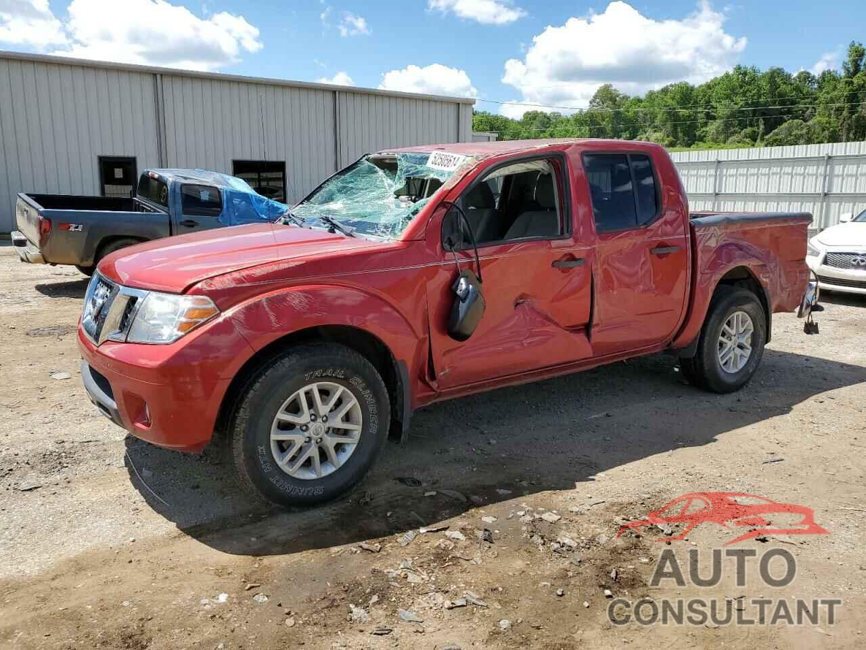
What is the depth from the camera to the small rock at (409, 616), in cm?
277.5
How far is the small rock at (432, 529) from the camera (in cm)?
345.1
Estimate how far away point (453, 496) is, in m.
3.828
